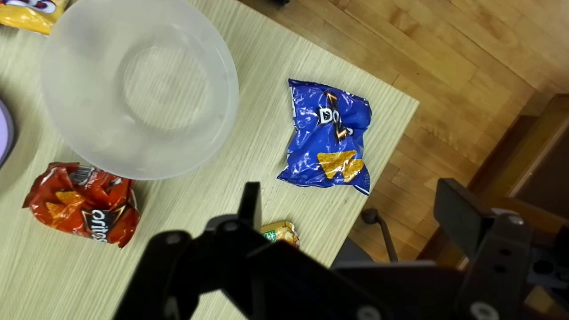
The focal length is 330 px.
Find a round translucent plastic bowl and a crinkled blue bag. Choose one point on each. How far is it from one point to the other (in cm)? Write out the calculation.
Round translucent plastic bowl: pixel (141, 86), depth ≈ 42.4 cm
Crinkled blue bag: pixel (330, 111), depth ≈ 42.2 cm
Difference in the image plane ≈ 24.9 cm
Depth difference = 42.4 - 42.2 = 0.2 cm
Straight-line distance = √(difference in the image plane² + depth difference²) = √(24.9² + 0.2²) = 24.9 cm
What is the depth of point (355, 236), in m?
1.495
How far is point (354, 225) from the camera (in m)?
1.482
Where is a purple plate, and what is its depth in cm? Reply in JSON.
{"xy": [6, 126], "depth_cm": 40.0}
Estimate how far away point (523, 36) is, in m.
1.250
